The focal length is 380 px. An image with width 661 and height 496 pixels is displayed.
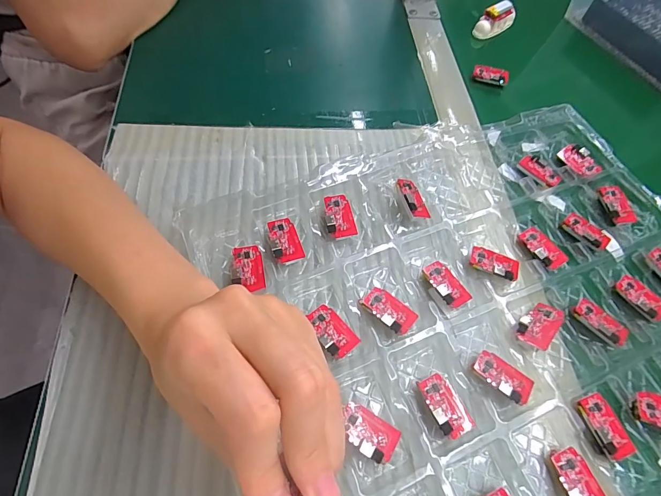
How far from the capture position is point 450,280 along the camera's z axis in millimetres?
273

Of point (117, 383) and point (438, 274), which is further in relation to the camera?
point (438, 274)

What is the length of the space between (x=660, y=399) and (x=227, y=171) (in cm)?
34.7

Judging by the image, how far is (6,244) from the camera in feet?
3.55

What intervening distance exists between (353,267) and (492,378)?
115mm

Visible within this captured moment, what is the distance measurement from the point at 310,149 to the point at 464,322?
0.628 feet

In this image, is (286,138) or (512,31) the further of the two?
(512,31)

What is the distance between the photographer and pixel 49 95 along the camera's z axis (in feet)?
1.85

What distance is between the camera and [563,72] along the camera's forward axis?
598mm

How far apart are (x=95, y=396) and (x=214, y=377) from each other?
160mm

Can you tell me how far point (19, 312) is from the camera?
1.00 metres

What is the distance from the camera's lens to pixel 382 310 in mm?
257

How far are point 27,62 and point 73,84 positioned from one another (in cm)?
6.2

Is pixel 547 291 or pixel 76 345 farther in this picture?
pixel 547 291

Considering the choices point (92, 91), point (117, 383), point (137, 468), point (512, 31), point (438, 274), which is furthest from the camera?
point (512, 31)

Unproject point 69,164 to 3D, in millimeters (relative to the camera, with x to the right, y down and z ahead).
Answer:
(-174, -55, 253)

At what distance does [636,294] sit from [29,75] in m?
0.77

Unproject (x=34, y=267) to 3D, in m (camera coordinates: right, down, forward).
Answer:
(-0.817, 0.052, 1.045)

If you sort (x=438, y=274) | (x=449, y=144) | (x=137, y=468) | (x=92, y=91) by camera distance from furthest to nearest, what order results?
(x=92, y=91) → (x=449, y=144) → (x=438, y=274) → (x=137, y=468)

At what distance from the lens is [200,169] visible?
0.31 meters

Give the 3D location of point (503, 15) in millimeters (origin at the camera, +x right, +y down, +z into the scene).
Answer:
(202, -270, 441)

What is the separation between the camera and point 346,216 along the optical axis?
0.960ft

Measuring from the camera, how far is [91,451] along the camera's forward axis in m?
0.22
